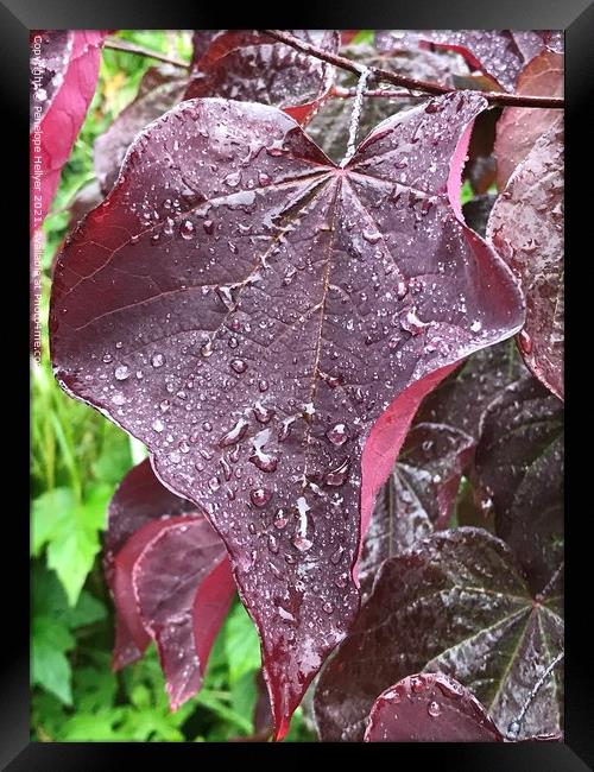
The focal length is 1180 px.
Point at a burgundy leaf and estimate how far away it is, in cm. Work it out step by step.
Pixel: (279, 336)
Endpoints: (279, 735), (289, 118)
Apparent span = √((289 - 279)² + (735 - 118)²) = 617 px
Physical span ≈ 10.6 cm
Distance from the camera = focal length × physical span / apparent span = 1180 × 10.6 / 617 = 20.3 cm
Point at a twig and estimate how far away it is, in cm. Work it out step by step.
Pixel: (409, 80)
Endpoints: (261, 30), (561, 108)
Apparent span = √((561 - 261)² + (108 - 30)²) = 310 px
Physical span ≈ 6.1 cm
Distance from the camera = focal length × physical span / apparent span = 1180 × 6.1 / 310 = 23.2 cm
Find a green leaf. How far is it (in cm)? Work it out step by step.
Pixel: (70, 533)
Endpoints: (70, 605), (73, 494)
Apparent span = √((73 - 70)² + (605 - 494)²) = 111 px
Physical span ≈ 4.3 cm
Distance from the camera = focal length × physical span / apparent span = 1180 × 4.3 / 111 = 45.7 cm
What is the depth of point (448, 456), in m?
0.284
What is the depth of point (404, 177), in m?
0.206
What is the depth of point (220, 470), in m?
0.194
